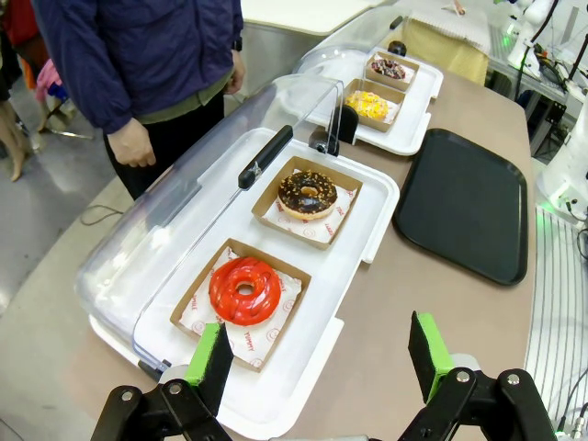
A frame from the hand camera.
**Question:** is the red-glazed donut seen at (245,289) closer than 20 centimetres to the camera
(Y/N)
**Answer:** N.

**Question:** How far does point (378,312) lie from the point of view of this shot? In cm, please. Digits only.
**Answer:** 44.6

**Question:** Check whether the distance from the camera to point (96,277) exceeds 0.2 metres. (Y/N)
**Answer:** Y.

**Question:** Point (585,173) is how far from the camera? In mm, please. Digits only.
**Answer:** 645

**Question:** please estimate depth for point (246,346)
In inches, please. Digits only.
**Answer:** 15.9

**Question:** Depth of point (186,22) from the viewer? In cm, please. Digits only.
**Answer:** 48.7

